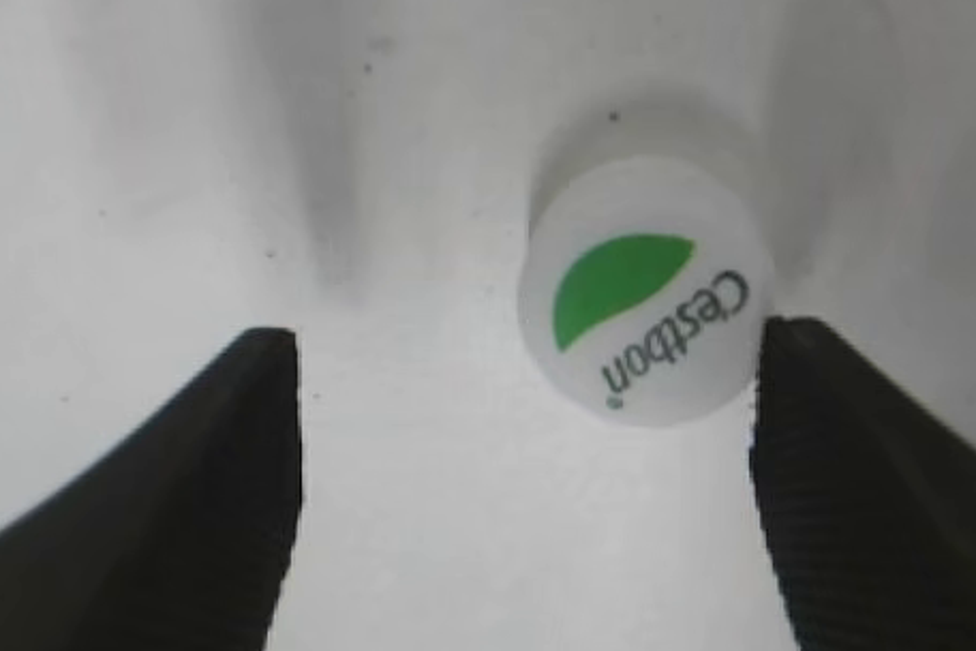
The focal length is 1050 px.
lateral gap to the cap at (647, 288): 1.3 centimetres to the right
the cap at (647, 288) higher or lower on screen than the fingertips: higher
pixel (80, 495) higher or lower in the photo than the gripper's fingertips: lower
